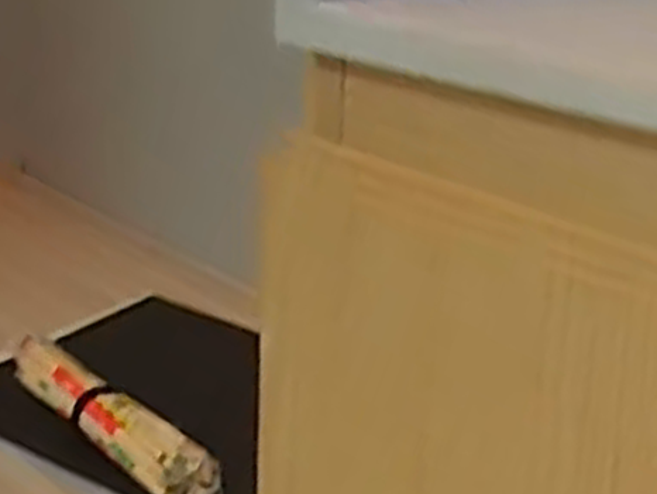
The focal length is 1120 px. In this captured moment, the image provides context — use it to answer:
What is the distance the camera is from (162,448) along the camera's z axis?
73.8 centimetres

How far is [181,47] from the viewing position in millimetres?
1725

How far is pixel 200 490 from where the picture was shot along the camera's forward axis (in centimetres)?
72.3

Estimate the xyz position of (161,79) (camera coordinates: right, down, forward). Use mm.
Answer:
(-247, -244, 1674)

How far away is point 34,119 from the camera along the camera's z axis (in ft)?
5.104

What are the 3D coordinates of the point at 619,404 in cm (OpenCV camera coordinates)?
(7.5, 4.0, 28.6)

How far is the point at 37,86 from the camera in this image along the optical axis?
1.552 metres

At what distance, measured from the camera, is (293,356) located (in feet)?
1.274

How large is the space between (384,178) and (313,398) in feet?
0.295

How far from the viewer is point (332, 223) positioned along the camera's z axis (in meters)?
0.354

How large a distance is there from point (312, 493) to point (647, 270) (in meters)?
0.169

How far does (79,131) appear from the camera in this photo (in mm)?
1618

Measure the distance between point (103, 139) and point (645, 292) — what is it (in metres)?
1.414

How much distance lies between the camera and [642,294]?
0.279 m

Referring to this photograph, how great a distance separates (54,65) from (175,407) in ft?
2.159

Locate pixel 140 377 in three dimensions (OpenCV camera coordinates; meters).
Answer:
(-0.182, 0.126, 1.071)
